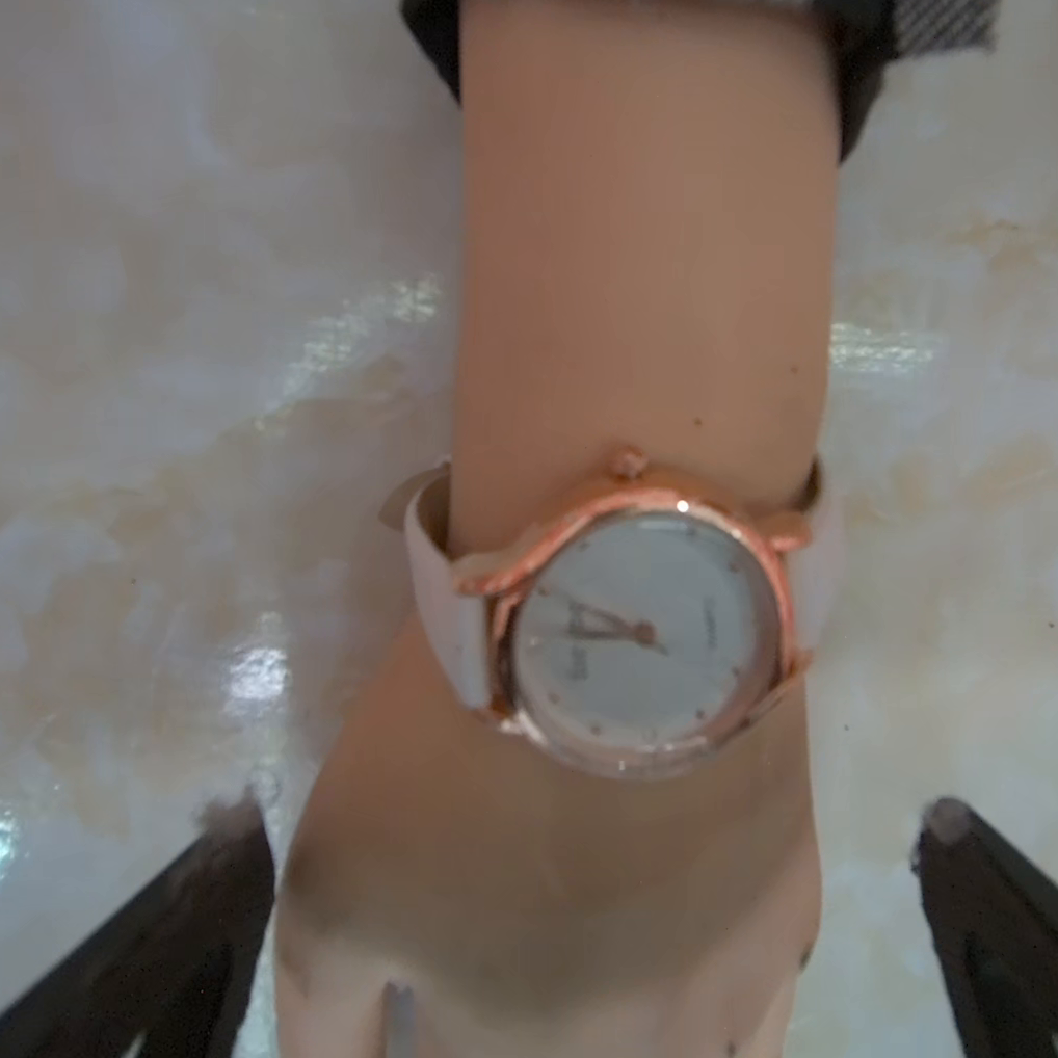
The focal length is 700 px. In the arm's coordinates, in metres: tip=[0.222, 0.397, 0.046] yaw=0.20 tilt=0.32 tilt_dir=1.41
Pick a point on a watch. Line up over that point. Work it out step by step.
Watch: pixel (538, 614)
Spot straight below the gripper: (564, 724)
Gap right in the picture ≈ -0.007 m
Gap up in the picture ≈ 0.040 m
Picture right, in the arm's axes = (cos(yaw), sin(yaw)) = (cos(0.20), sin(0.20)) = (0.980, 0.199)
Picture up, in the arm's axes = (-sin(yaw), cos(yaw)) = (-0.199, 0.980)
Move = gap right * picture right + gap up * picture up = -0.007 * (0.980, 0.199) + 0.040 * (-0.199, 0.980) = (-0.015, 0.038) m
Target = tip + move = (0.222, 0.397) + (-0.015, 0.038) = (0.207, 0.435) m
Distance to move = sqrt((-0.015)^2 + 0.038^2) = 0.041 m
Lined up before moving (within 0.02 m)? 0.041 >= 0.02, so no
